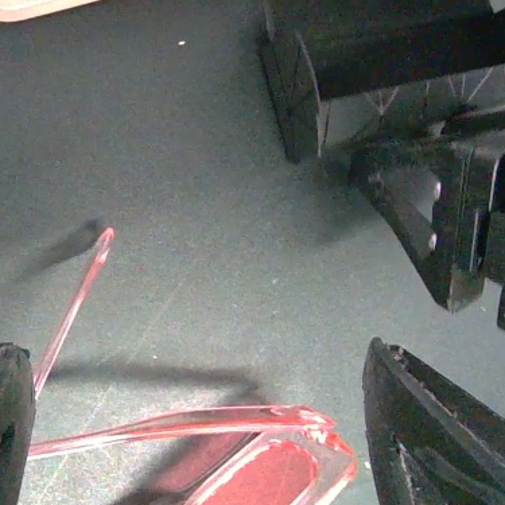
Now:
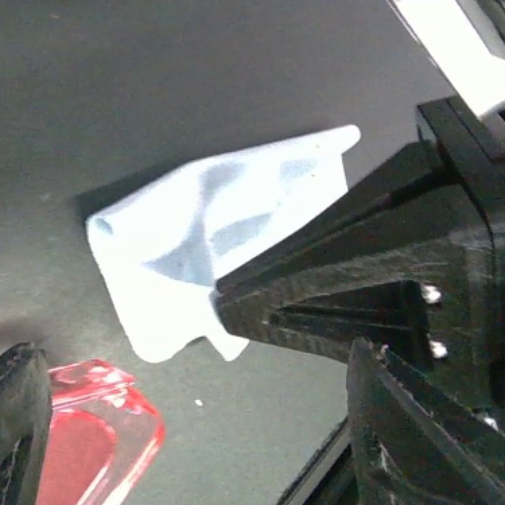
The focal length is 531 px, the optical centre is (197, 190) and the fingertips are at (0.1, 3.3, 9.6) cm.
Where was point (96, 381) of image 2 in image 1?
[302, 419]
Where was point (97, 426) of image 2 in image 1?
[303, 454]
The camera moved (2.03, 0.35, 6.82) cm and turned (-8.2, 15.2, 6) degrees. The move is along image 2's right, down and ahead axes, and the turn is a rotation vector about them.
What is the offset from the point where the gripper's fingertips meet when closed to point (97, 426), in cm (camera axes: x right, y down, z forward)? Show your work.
Match in image 1: (303, 454)
Lens distortion: small
Without the rotation = (303, 454) rotated by (8.2, -15.2, -6) degrees = (180, 356)
Shift in x = 180 - 97 = 83 px
Pixels from centre = 180 - 197 = -17 px
Depth = (focal length * move right - pixels from centre * move ahead) / shift = (531 * 2.03 - (-17) * 6.82) / 83 = (1077.93 - (-115.94)) / 83 = 1193.87 / 83 = 14.4 cm
Right of the camera = (x - centre x) * depth / focal length = (97 - 197) * 14.4 / 531 = -2.7 cm
Down from the camera = (y - centre y) * depth / focal length = (426 - 190) * 14.4 / 531 = 6.4 cm
From the fingertips = (right, down, depth) - fingertips = (-2.7, 6.4, 14.4) - (0.1, 3.3, 9.6) = (-2.8, 3.1, 4.8) cm
If I closed now, would that point be between the fingertips? no
